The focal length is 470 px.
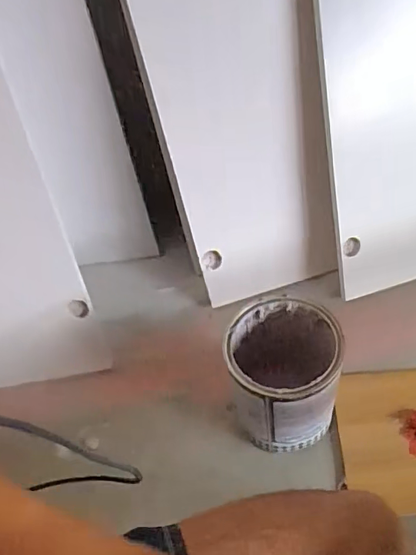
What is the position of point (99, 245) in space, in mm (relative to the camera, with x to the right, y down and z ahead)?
(-217, -47, 1111)

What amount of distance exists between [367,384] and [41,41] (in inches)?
30.71

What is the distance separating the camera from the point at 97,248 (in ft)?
3.661

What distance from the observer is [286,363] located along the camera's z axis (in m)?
0.697

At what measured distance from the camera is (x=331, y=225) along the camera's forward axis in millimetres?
908

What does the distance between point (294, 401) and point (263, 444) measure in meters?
0.178

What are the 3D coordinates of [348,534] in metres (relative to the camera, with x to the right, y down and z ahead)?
(0.139, 0.254, 0.410)

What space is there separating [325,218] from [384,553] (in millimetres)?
628

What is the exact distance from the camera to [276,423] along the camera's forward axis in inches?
24.98

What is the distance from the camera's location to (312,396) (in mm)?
577

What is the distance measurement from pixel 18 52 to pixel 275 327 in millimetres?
687

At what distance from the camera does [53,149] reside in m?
1.088

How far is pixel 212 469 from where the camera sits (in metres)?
0.741

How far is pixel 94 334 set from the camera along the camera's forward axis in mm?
912

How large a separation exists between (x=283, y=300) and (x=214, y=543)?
350mm

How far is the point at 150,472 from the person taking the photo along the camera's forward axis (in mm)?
751

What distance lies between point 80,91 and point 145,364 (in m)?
0.470

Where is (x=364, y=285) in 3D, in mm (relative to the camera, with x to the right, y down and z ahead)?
(301, 20, 897)
